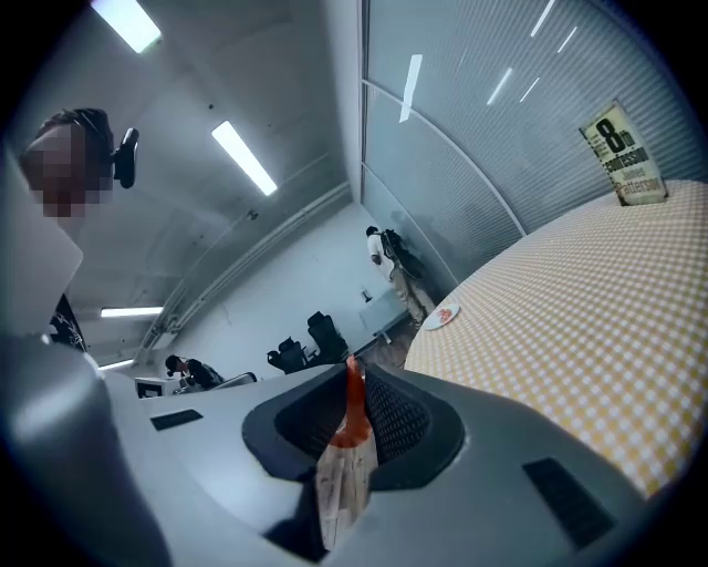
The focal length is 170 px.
pixel (495,279) z-depth ... 1.7 ft
3D dist pixel (219,358) to pixel (340,194) ... 14.9 ft
pixel (219,358) observed depth ... 10.3 ft
pixel (368,147) z-depth ... 5.3 ft
measured depth of pixel (340,194) ... 9.7 ft
range to pixel (402,150) ... 4.1 ft
which nearer pixel (226,156) or pixel (227,333) ... Pixel (226,156)
